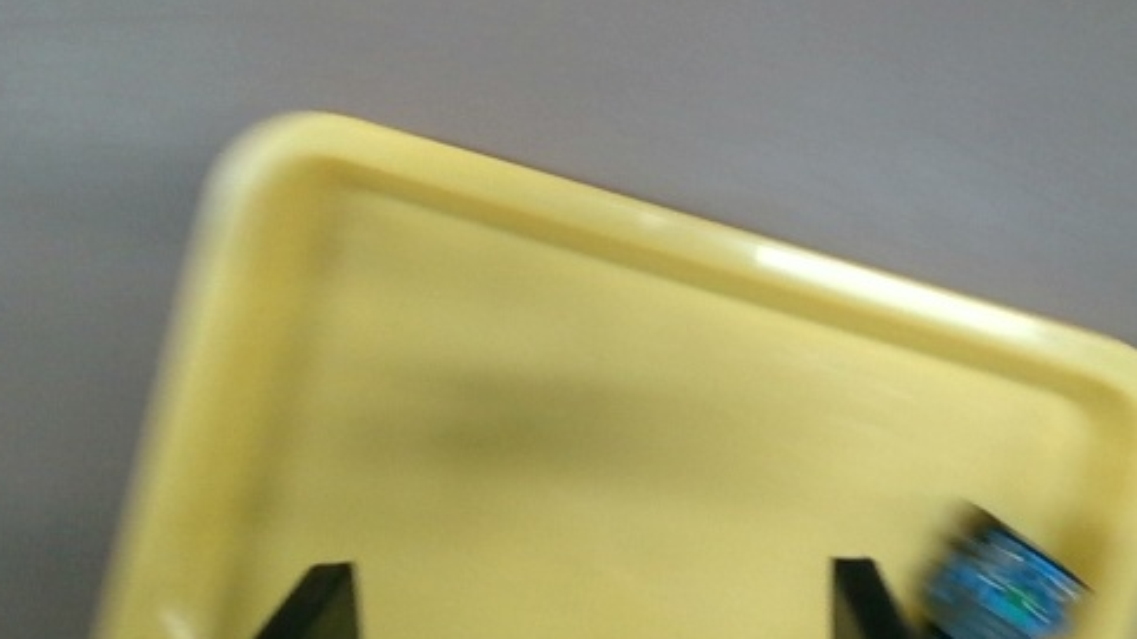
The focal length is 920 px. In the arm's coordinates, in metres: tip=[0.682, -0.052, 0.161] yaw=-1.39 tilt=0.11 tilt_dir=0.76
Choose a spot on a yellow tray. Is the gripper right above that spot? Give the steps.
Yellow tray: pixel (593, 425)
Going straight down, the gripper lands at: (646, 408)
Offset right in the image ≈ -0.020 m
Offset up in the image ≈ -0.007 m
Image right, in the arm's axes = (cos(yaw), sin(yaw)) = (cos(-1.39), sin(-1.39)) = (0.180, -0.984)
Image up, in the arm's axes = (-sin(yaw), cos(yaw)) = (0.984, 0.180)
Move = offset right × image right + offset up × image up = -0.020 × (0.180, -0.984) + (-0.007) × (0.984, 0.180) = (-0.010, 0.018) m
Target = tip + move = (0.682, -0.052) + (-0.010, 0.018) = (0.672, -0.034) m
Length of the move = √((-0.010)² + 0.018²) = 0.021 m
Lined up (within 0.02 m)? 0.021 ≥ 0.02, so no
